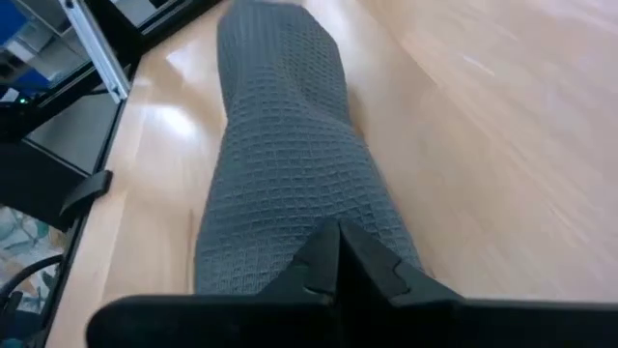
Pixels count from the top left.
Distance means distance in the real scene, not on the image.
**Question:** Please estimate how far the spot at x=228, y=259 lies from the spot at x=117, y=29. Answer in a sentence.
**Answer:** I get 44.6 centimeters.

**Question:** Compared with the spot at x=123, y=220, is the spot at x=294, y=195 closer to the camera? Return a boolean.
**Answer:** True

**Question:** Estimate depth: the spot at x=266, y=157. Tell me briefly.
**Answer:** Depth: 13.4 centimeters.

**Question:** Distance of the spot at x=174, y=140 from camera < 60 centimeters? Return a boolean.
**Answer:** True

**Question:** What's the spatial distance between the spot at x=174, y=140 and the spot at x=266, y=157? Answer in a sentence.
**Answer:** My estimate is 16.5 centimeters.

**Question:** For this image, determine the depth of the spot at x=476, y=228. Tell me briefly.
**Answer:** Estimated at 11.7 centimeters.

